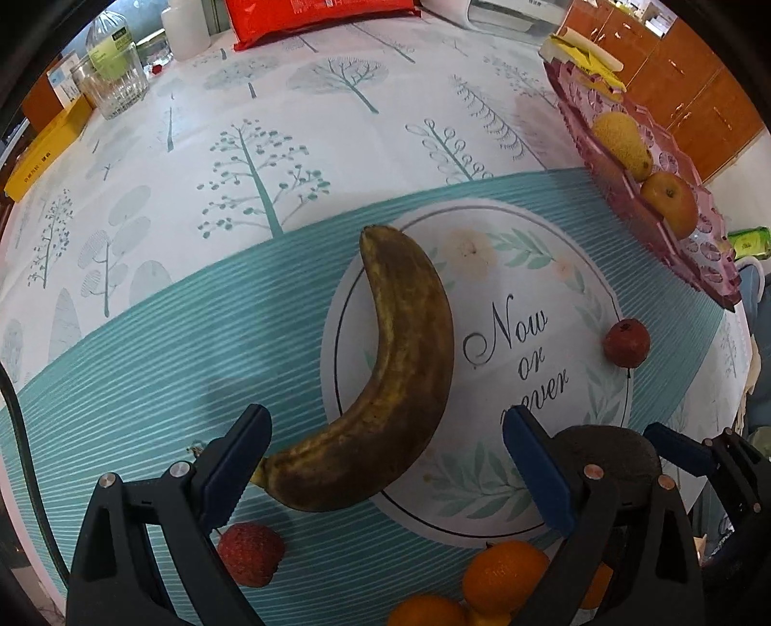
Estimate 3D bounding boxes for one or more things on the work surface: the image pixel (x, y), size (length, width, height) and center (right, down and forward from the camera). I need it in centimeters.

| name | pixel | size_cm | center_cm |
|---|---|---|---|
| brown banana | [397, 414] | [12.5, 5.8, 2.9] | [-0.5, 2.6, 11.9] |

